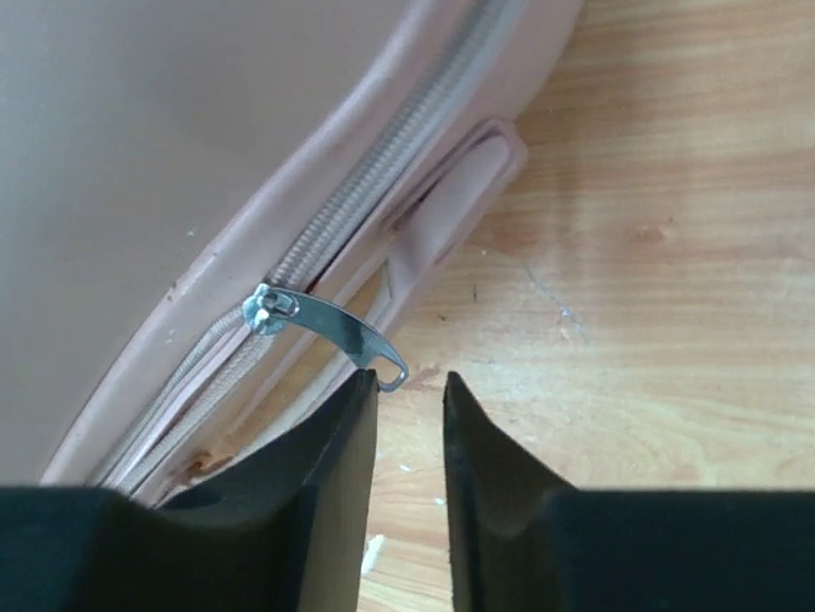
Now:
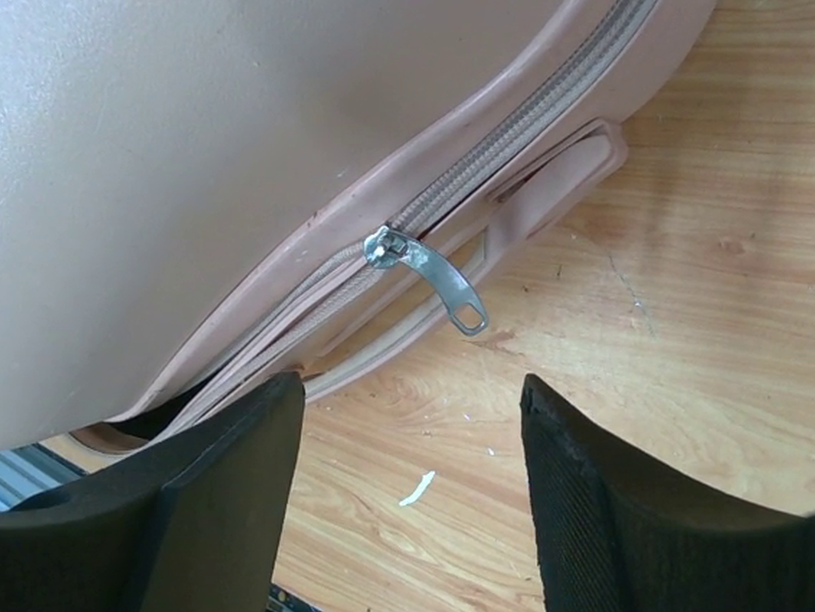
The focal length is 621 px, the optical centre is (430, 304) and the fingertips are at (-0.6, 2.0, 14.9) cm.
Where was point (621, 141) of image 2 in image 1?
[518, 140]
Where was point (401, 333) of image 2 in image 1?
[317, 392]
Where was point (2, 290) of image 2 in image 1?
out of view
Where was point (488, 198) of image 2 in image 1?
[383, 226]
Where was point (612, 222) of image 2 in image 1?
[522, 229]
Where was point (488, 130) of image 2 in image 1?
[365, 148]
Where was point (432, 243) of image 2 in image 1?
[324, 292]
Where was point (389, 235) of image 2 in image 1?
[271, 293]
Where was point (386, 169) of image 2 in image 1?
[250, 215]
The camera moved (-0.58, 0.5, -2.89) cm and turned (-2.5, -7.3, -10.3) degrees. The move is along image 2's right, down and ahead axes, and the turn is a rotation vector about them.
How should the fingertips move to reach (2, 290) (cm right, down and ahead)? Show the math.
Same point in image 1: out of view, so can't triangulate
Depth by eye ≈ 13.9 cm
Right of the camera = (x - centre x) * depth / focal length = (2 - 430) * 13.9 / 621 = -9.6 cm
Down from the camera = (y - centre y) * depth / focal length = (290 - 304) * 13.9 / 621 = -0.3 cm
From the fingertips = (right, down, depth) - fingertips = (-9.6, -0.3, 13.9) - (-0.6, 2.0, 14.9) = (-9.0, -2.3, -1.0) cm
If I closed now, would that point be between the fingertips? no
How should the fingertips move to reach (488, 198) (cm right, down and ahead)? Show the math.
Same point in image 1: (383, 226)
Lens distortion: small
Corrected for the turn = (383, 226) rotated by (2.5, 7.3, 10.3) degrees = (479, 198)
Disparity in x = 479 - 488 = -9 px, too small to triangulate
Depth by eye ≈ 18.1 cm
Right of the camera = (x - centre x) * depth / focal length = (488 - 430) * 18.1 / 621 = 1.7 cm
Down from the camera = (y - centre y) * depth / focal length = (198 - 304) * 18.1 / 621 = -3.1 cm
From the fingertips = (right, down, depth) - fingertips = (1.7, -3.1, 18.1) - (-0.6, 2.0, 14.9) = (2.3, -5.1, 3.2) cm
If I closed now, would that point be between the fingertips? no
